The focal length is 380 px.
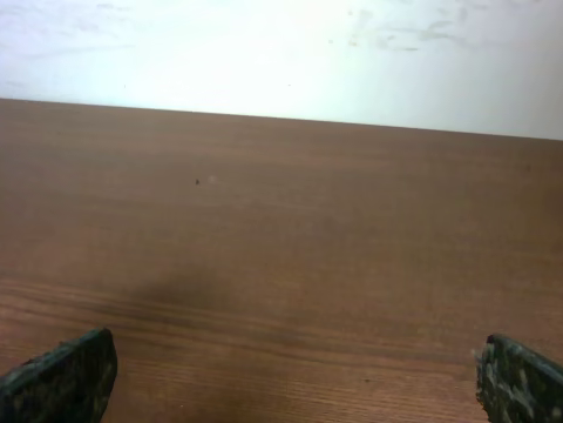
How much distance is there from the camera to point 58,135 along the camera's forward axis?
1.781 ft

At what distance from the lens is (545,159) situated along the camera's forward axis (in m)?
0.504

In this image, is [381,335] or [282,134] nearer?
[381,335]

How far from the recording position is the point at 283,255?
343 mm

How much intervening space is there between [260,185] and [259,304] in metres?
0.178

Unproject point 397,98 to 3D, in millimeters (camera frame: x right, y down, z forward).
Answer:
(173, -170, 561)

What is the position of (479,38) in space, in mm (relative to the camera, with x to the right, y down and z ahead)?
(269, -235, 499)

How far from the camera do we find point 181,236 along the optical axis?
0.365m

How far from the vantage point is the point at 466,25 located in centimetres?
49.3

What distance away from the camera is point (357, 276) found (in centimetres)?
32.2

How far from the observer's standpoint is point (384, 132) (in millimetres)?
570

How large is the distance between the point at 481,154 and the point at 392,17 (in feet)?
0.733

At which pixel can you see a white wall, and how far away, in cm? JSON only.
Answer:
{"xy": [282, 47], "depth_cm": 54.7}

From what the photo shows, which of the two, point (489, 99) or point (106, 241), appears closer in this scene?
point (106, 241)

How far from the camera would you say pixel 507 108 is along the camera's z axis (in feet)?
1.785

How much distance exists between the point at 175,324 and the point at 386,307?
6.31 inches

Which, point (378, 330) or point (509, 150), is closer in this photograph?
point (378, 330)
